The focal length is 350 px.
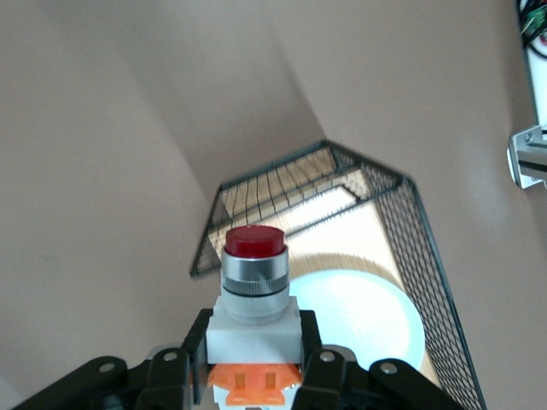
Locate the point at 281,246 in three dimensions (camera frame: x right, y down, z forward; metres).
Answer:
(0.003, 0.017, 0.138)

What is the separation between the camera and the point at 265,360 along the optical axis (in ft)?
0.437

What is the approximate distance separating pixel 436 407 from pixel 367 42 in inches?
16.77

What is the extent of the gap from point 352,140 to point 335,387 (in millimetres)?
393

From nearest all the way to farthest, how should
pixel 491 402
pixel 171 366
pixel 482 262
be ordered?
pixel 171 366
pixel 482 262
pixel 491 402

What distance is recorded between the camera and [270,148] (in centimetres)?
45.1

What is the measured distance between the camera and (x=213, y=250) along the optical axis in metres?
0.305

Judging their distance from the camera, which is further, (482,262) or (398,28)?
(482,262)

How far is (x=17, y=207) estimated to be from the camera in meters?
0.452

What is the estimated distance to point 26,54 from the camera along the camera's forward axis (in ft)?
1.333

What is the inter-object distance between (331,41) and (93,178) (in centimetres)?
34.6

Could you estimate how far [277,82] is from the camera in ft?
1.411

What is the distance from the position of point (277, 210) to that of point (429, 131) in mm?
283

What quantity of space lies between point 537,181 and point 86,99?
61.1cm

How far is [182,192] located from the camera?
0.460m

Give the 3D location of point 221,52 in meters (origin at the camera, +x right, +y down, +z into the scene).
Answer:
(-0.063, -0.183, 0.418)

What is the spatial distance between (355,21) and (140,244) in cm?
39.9

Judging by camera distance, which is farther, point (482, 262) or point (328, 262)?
point (482, 262)

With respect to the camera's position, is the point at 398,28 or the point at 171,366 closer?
the point at 171,366

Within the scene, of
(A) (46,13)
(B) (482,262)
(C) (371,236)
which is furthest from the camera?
(B) (482,262)

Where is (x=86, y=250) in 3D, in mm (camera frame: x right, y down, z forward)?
(-256, 62, 473)

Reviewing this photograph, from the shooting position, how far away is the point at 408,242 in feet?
0.927

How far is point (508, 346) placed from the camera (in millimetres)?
562
